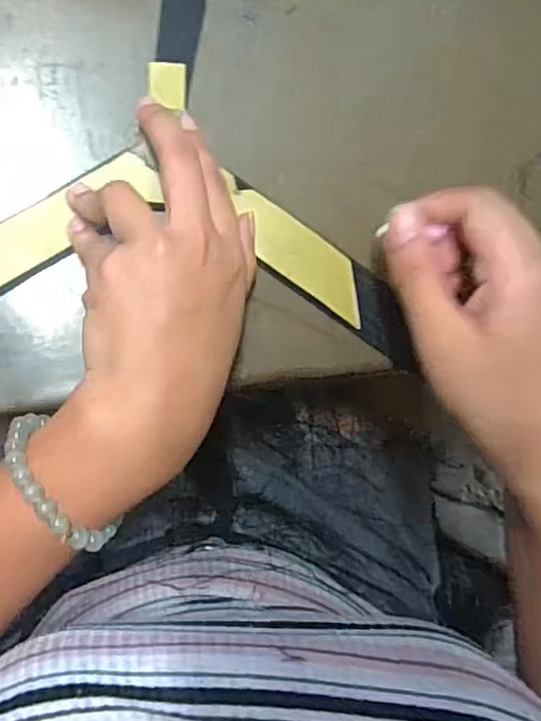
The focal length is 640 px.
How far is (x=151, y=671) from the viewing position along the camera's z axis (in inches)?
8.98

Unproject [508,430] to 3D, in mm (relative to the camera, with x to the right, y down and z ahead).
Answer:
(89, 26, 272)

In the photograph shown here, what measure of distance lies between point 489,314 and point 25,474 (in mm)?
190

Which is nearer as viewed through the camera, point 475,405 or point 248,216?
point 475,405

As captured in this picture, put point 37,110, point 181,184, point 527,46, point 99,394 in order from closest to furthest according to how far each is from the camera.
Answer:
point 99,394 → point 181,184 → point 37,110 → point 527,46

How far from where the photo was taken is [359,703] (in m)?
0.23

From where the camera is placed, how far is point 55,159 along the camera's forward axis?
29.1cm

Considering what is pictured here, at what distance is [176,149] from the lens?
0.847 feet

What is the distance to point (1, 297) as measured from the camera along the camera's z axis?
28.9 centimetres

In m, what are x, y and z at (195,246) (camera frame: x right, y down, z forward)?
(-0.031, -0.045, 0.246)

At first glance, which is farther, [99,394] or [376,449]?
[376,449]

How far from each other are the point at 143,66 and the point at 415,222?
0.492 ft

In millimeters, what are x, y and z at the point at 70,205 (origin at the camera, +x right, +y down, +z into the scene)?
(-97, -74, 287)

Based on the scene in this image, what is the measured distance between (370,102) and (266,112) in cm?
5.6

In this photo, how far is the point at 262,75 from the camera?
1.037 feet

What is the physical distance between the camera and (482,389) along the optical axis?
10.69 inches

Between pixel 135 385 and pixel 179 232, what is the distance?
62mm

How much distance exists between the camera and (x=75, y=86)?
0.959ft

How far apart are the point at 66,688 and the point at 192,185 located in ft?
0.63

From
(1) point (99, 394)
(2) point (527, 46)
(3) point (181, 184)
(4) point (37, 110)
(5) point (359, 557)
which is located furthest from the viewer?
(5) point (359, 557)

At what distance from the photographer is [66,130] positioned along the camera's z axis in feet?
0.96
